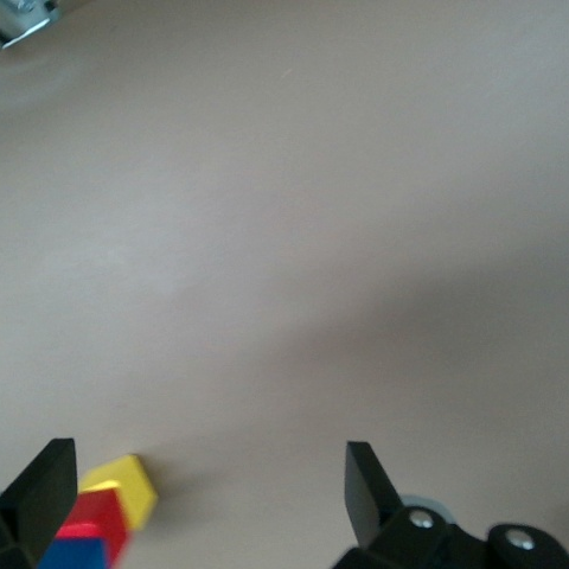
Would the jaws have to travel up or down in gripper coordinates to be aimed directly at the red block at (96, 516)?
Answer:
down
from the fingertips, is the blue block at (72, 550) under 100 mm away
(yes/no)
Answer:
no
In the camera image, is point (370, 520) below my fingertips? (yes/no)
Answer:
yes
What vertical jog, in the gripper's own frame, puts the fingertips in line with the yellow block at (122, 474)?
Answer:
down by 137 mm
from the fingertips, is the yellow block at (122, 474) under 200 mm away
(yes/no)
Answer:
no
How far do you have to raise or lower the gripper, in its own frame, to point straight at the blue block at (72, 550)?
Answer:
down by 153 mm
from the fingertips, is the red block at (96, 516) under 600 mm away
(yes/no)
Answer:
yes
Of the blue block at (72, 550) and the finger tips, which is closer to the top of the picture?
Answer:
the finger tips
